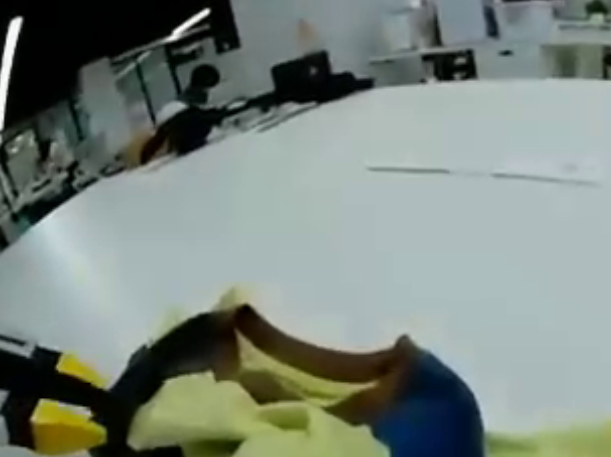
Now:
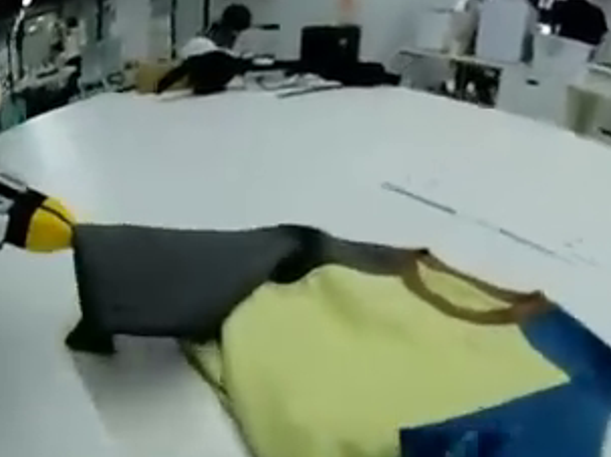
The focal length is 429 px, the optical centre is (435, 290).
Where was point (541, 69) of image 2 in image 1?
[510, 38]
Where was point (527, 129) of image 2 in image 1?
[505, 87]
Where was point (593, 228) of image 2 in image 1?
[594, 150]
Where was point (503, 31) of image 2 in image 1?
[462, 14]
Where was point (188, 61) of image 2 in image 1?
[164, 126]
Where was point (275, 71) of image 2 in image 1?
[250, 110]
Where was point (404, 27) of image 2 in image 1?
[369, 39]
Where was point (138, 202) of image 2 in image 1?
[139, 257]
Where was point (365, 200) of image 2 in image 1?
[356, 188]
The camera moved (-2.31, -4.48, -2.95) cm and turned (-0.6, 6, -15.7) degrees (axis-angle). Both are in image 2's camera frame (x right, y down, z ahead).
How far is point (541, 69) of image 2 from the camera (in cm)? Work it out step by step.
Same point in image 1: (510, 38)
Lens distortion: too large to triangulate
Depth ≈ 215.1 cm
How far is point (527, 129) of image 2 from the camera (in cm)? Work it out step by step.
Same point in image 1: (505, 87)
Lens distortion: too large to triangulate
Depth ≈ 92.3 cm
